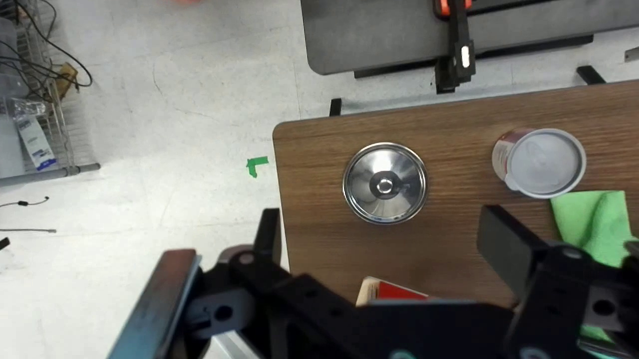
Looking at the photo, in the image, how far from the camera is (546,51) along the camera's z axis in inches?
39.38

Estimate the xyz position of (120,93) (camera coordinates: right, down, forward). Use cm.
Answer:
(-76.2, -33.2, 139.6)

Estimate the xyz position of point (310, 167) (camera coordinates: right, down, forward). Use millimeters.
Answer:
(-12, -17, 458)

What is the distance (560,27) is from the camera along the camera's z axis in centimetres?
37.8

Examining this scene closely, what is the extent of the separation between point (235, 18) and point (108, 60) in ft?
1.776

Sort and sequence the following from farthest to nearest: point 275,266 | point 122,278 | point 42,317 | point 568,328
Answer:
point 42,317 > point 122,278 > point 275,266 > point 568,328

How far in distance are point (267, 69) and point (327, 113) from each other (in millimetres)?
260

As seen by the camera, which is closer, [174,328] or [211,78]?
[174,328]

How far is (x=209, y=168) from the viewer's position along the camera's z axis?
4.446 ft

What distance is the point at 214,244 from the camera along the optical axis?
4.571 ft

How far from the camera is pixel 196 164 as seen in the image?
1.365 m

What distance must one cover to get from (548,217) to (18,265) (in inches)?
82.05

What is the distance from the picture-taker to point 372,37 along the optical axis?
42.2 cm

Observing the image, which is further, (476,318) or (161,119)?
(161,119)

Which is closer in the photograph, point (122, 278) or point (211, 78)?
point (211, 78)

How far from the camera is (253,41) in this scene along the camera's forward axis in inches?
49.08

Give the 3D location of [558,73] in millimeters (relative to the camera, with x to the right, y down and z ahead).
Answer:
(651, -296, 1004)

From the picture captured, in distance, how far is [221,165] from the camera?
1.342 m

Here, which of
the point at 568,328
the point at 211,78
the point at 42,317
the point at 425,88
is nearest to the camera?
the point at 568,328

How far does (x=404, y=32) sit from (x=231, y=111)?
3.227 feet

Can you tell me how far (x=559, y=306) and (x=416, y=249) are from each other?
0.371 m

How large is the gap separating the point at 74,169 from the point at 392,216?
1.372 m

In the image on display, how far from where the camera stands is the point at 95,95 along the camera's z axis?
1424 mm
